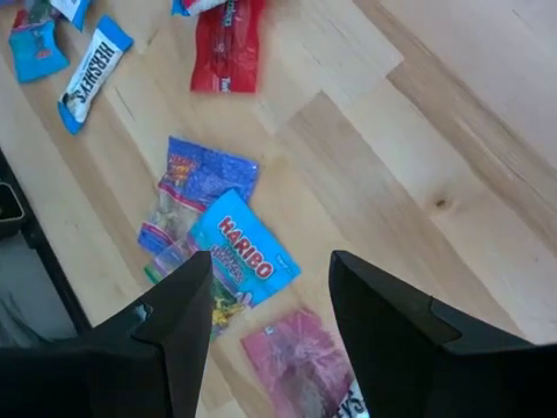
tool-frame planar gripper move to the blue packet near [40, 57] (centimetres; count left and down as positive): (19, -6)
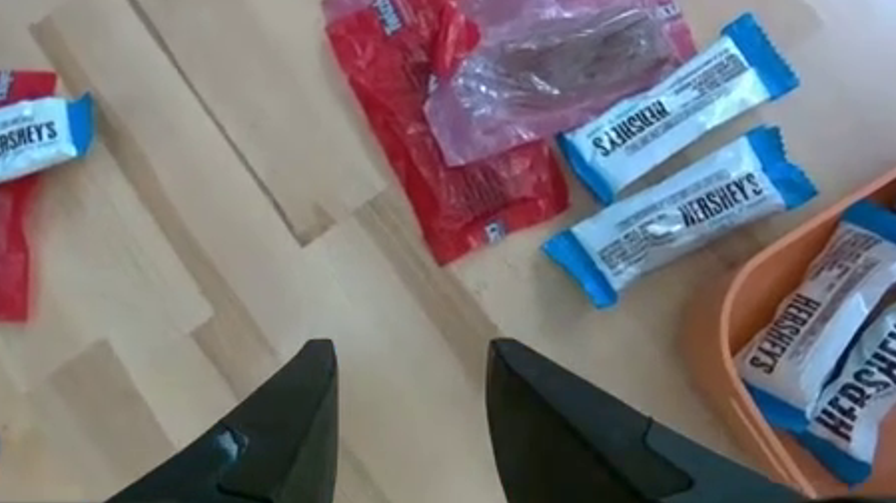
tool-frame planar gripper move to the blue-and-white packet near [743, 184] (centimetres; positive means left and down): (-13, 0)
